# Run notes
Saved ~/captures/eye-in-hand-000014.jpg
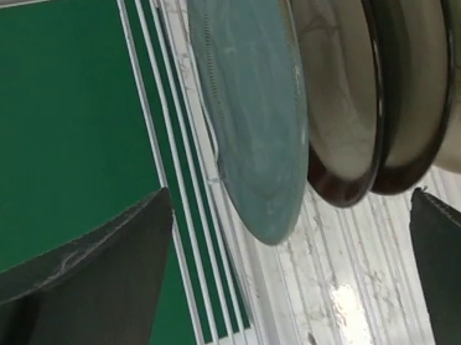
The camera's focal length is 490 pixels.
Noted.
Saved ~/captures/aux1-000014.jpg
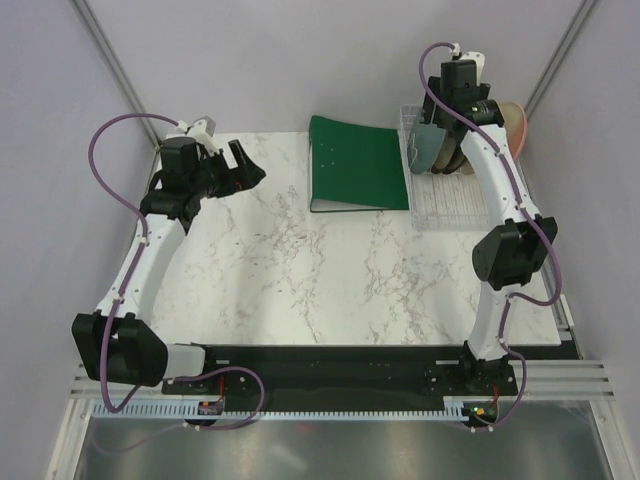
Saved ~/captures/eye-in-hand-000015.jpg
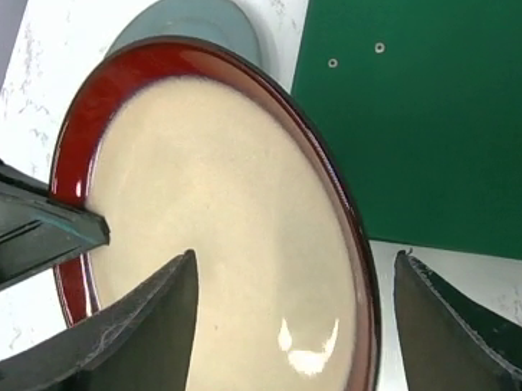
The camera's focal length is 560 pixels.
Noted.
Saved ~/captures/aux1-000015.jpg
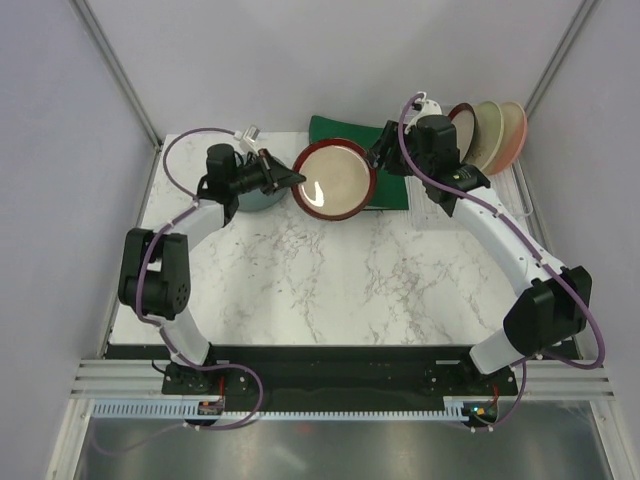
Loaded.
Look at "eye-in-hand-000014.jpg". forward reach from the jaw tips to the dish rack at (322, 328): 0.059 m
